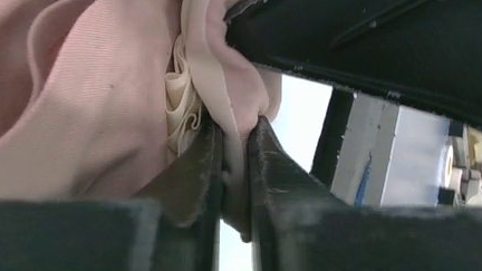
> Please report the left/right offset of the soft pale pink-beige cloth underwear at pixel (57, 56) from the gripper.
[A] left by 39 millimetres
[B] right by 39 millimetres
[A]
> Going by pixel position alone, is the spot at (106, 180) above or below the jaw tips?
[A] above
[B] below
[B]
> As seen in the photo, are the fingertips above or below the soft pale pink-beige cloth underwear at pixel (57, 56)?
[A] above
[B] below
[B]
